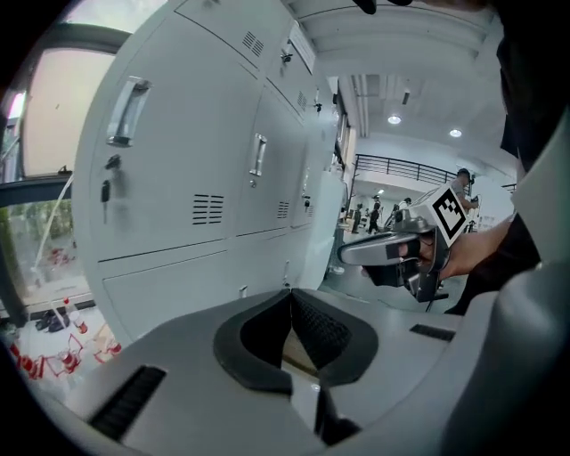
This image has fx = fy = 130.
Query: Depth of point (298, 223) from the viewer?
Result: 639mm
Query: For this image, determine the depth of point (263, 221).
Result: 416mm
Query: How far into the scene is point (340, 239), counting from the camera?
Result: 2057mm
Query: please estimate depth for point (382, 245)
Result: 144mm
Query: Now determine: point (411, 226) or point (205, 199), which is farther from the camera?
Result: Point (205, 199)
Query: what is distance between point (411, 226) and point (298, 223)
Result: 503mm
Query: Find the distance between point (330, 265) and the camera.
Result: 1507mm
Query: Measure how far point (263, 221) and point (340, 239) are from each other.
Result: 1907mm
